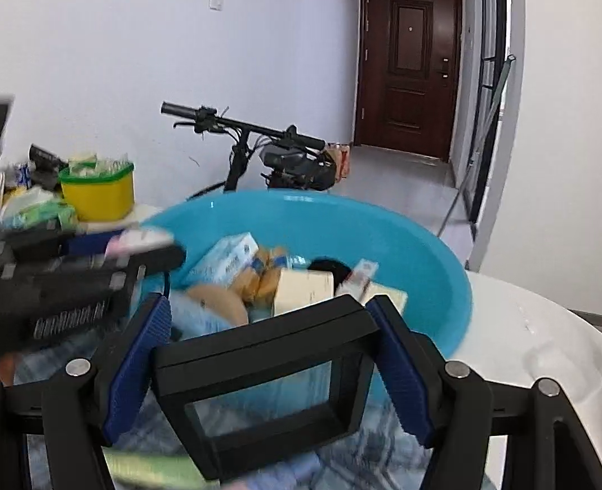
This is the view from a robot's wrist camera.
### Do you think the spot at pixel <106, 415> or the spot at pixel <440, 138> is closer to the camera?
The spot at pixel <106, 415>

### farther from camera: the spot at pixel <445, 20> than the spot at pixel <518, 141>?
Yes

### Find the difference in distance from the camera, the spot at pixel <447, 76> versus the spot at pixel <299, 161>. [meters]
1.85 meters

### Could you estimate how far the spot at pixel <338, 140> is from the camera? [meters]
3.39 meters

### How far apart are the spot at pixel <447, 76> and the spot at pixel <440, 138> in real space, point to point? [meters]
0.72 meters

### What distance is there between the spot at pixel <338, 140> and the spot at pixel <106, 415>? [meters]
3.53 meters

